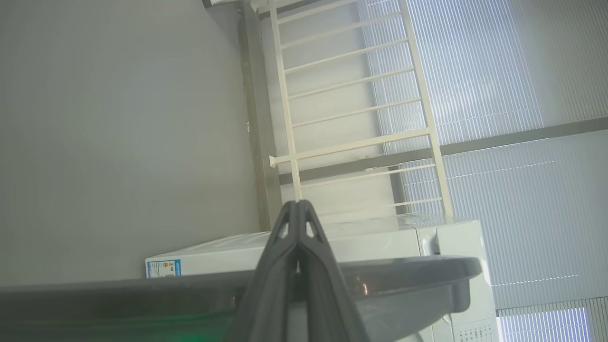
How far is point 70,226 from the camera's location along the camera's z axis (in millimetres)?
435

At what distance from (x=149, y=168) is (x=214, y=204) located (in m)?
0.275

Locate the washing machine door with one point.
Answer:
(404, 270)

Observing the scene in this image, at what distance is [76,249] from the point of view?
0.437 m

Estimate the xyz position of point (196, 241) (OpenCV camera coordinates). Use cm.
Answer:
(-34.6, 24.2, 74.0)

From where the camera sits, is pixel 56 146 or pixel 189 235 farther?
pixel 189 235

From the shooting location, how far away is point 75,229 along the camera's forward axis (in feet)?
1.452

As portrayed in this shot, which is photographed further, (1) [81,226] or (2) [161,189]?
(2) [161,189]

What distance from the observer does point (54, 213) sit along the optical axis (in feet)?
1.357

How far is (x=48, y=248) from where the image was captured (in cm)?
39.4

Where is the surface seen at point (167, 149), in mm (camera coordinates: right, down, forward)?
(-421, -52, 704)

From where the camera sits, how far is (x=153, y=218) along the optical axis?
621mm

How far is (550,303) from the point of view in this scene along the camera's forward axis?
89.2 centimetres

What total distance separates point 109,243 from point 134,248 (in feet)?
0.214

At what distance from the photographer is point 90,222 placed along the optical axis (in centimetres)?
47.3

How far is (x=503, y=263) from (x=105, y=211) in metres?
1.401

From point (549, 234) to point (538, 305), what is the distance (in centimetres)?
30.5
